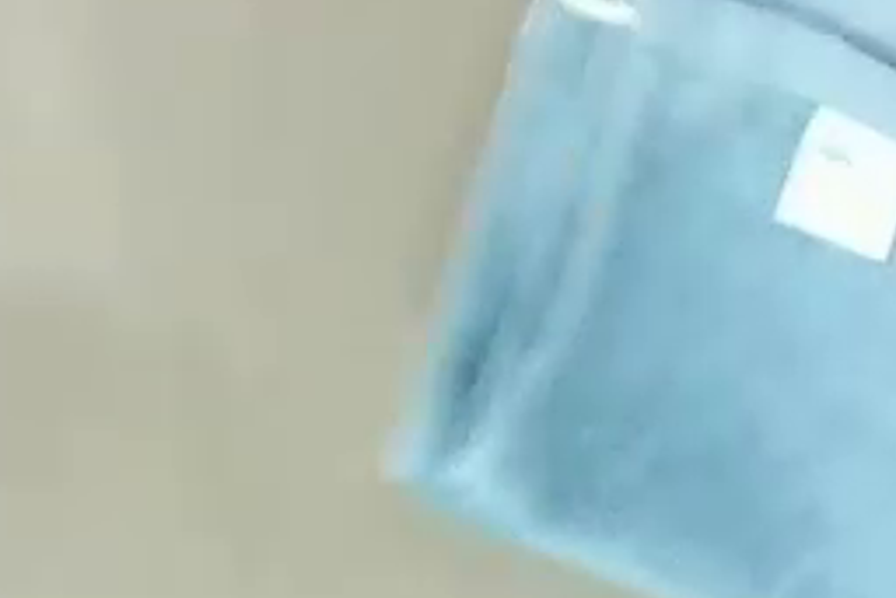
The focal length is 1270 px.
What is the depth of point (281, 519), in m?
0.482
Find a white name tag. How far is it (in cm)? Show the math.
Location: (845, 194)
Edge pixels: (827, 239), (871, 132)
Size in the image = √((871 − 827)² + (239 − 132)²) = 116 px
Physical size ≈ 3.1 cm
Distance = focal length × physical size / size in the image = 1270 × 3.1 / 116 = 33.9 cm
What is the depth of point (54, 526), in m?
0.533
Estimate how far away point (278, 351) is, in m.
0.465
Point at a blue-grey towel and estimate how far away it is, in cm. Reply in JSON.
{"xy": [799, 438], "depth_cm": 35.4}
